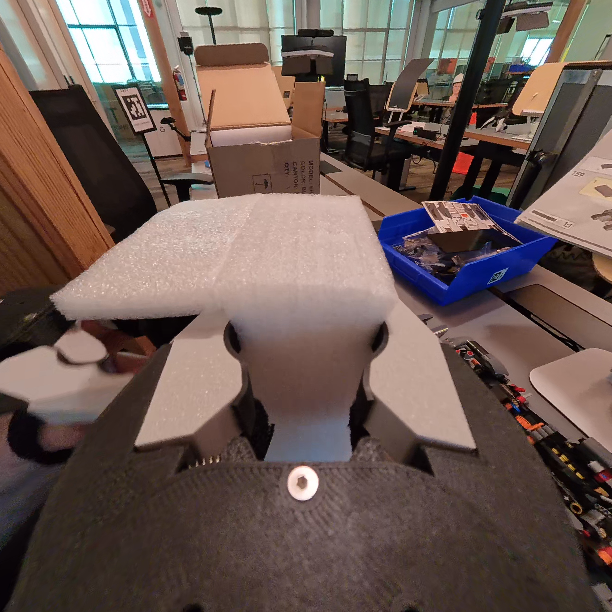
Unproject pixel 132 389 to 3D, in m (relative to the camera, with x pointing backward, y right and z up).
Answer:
(-0.072, -0.049, -0.023)

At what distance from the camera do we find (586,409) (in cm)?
33.4

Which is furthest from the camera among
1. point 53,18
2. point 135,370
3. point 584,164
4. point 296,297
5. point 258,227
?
point 53,18

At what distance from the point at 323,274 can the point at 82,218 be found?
538 millimetres

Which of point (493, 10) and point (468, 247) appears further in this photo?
point (493, 10)

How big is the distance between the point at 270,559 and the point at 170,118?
2.638 meters

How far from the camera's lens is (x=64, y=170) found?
1.388 ft

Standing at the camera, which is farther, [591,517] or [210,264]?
[591,517]

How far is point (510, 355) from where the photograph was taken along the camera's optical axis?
1.323 ft

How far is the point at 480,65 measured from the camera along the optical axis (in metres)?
0.719

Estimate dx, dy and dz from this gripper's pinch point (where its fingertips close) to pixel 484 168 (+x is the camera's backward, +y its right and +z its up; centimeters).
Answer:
(-356.3, 257.5, 197.5)

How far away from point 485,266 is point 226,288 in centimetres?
49.2

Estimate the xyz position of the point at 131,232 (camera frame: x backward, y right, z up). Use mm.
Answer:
(-1064, -724, 306)

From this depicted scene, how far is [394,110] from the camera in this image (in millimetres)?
2594

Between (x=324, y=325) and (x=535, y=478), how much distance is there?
0.221ft

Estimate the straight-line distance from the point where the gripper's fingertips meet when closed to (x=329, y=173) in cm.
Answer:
121.5

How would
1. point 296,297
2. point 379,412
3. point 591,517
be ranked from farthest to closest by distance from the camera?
point 591,517 → point 296,297 → point 379,412

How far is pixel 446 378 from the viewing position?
76 mm

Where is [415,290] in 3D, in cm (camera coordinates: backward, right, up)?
(-53.0, 22.7, 3.3)

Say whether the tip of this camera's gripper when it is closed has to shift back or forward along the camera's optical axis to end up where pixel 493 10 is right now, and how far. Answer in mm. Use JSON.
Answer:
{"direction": "forward", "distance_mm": 500}

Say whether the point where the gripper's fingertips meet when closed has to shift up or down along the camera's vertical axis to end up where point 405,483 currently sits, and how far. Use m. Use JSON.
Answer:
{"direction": "down", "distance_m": 0.049}

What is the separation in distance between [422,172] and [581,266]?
2528mm

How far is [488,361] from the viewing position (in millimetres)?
334

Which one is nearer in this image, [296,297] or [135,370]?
[296,297]

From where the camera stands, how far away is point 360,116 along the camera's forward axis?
7.366 ft

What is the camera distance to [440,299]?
0.475m

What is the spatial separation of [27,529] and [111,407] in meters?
0.318
